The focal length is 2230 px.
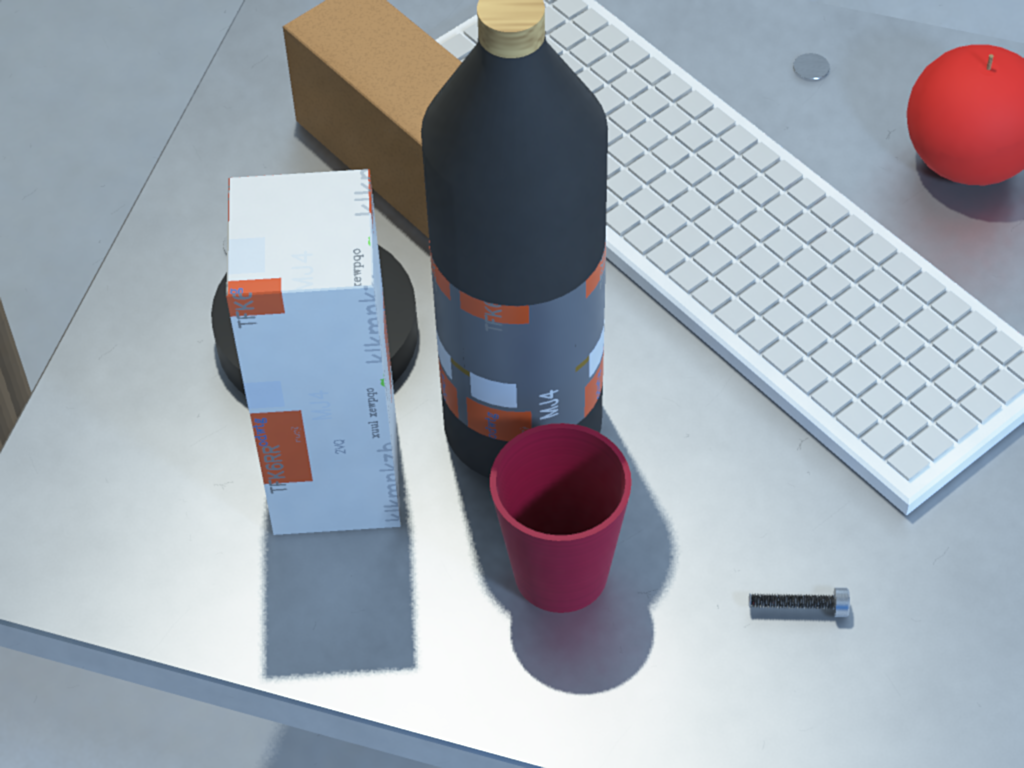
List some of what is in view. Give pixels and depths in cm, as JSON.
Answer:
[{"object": "box", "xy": [314, 348], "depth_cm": 106.1}, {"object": "keyboard", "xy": [787, 271], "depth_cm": 126.8}]

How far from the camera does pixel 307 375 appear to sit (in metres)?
1.078

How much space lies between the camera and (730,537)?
1.183 meters

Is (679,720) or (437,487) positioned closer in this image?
(679,720)

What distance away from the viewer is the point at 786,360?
1.231 meters

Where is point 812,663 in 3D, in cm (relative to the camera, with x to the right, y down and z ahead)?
(15.3, 14.3, 113.7)

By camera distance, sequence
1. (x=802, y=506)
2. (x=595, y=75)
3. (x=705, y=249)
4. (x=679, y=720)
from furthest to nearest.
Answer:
(x=595, y=75)
(x=705, y=249)
(x=802, y=506)
(x=679, y=720)

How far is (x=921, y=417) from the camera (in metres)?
1.206

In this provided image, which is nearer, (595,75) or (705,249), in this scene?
(705,249)

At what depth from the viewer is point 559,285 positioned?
107.7 centimetres

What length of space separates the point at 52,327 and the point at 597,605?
122.6 centimetres

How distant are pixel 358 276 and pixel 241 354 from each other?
7.5cm

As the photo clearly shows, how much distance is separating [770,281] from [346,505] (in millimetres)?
280

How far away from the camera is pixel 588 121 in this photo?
3.368 ft

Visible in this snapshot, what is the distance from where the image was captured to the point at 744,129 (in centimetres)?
133.4

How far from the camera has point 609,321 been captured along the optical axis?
127.1cm

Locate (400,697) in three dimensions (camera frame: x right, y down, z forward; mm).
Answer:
(-57, 159, 1130)

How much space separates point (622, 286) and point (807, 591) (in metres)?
0.225
